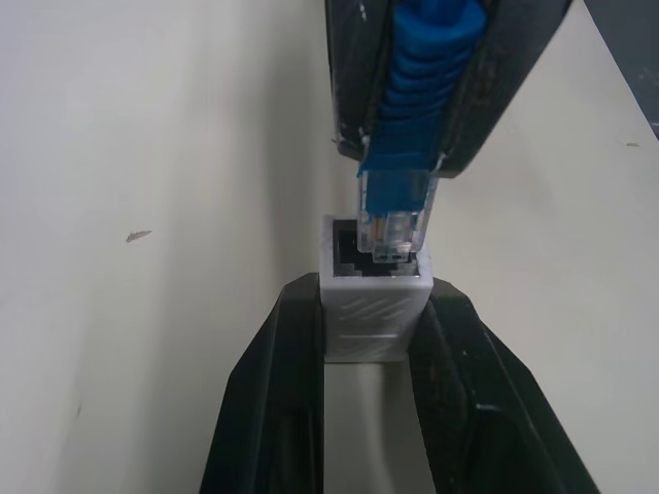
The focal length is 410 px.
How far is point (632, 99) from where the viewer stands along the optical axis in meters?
0.151

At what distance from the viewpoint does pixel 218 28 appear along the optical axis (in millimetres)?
164

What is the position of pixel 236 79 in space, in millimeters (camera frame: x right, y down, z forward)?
(-34, -63, 149)

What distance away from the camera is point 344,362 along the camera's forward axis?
97mm

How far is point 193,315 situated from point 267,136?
65 millimetres

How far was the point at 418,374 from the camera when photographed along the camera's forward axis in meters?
0.081

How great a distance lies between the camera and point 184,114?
0.140 meters

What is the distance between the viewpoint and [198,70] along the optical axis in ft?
0.497

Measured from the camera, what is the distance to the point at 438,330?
7.0 centimetres

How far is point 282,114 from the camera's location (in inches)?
5.57

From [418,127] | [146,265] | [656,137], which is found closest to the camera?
[418,127]

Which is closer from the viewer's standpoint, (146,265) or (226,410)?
(226,410)

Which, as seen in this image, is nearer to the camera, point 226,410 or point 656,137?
point 226,410

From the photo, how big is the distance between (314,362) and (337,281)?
16 mm

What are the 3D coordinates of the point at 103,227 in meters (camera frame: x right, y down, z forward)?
(-0.066, -0.006, 0.118)

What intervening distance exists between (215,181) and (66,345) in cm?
6.1

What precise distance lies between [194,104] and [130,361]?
0.090 metres

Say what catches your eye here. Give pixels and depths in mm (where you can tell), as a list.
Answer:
- white coupler (374,308): 78 mm
- blue cable (423,78)
